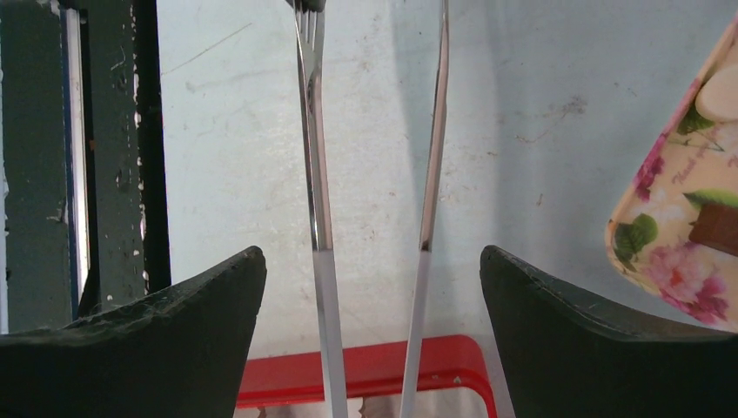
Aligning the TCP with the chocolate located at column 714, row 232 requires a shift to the right.
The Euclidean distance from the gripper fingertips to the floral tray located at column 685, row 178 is 17.5 cm.
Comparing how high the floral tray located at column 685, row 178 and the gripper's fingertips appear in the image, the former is higher.
